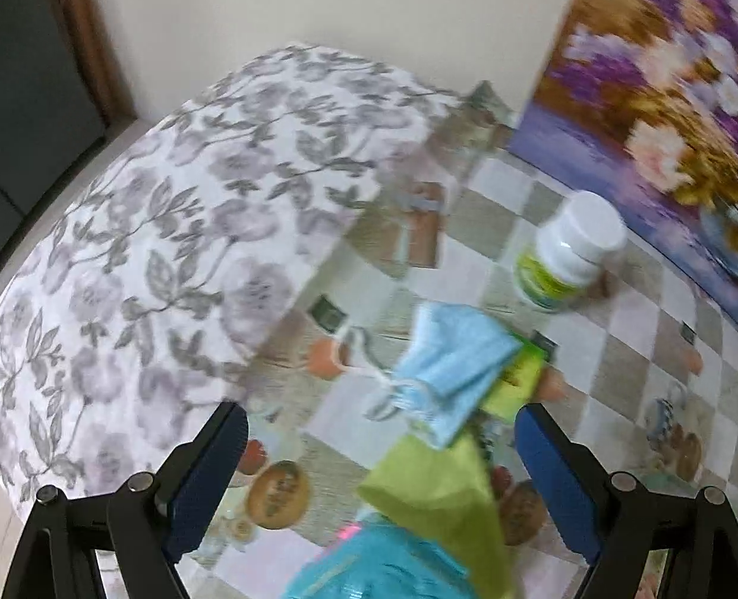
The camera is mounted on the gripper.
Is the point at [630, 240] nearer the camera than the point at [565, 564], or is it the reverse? The point at [565, 564].
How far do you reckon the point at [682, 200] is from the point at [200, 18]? Looks like 876 millimetres.
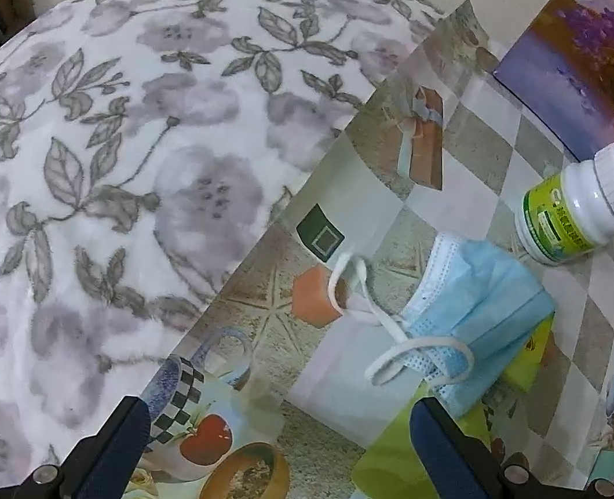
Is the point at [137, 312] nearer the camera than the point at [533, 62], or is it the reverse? The point at [137, 312].
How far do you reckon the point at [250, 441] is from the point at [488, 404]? Looks like 148 millimetres.
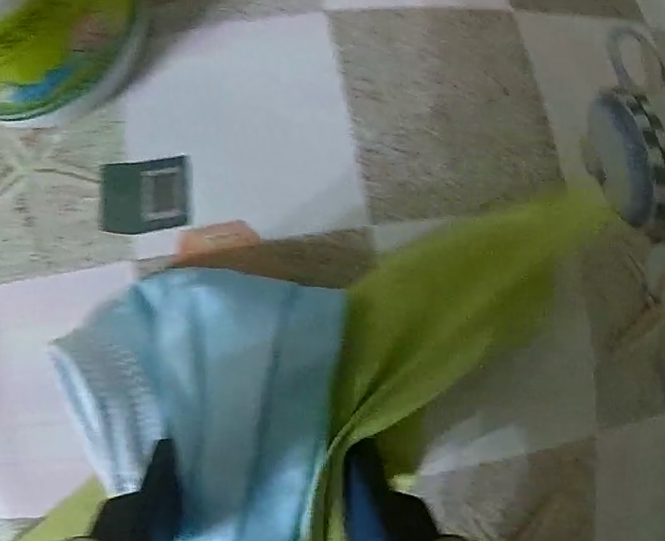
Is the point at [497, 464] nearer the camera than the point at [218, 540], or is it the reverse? The point at [218, 540].
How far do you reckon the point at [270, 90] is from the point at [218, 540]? Looks like 115 millimetres.
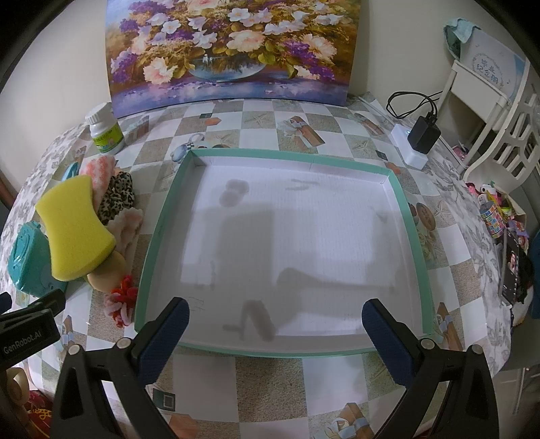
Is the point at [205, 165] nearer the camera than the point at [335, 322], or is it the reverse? The point at [335, 322].
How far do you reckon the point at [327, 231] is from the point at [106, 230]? Looks like 236 millimetres.
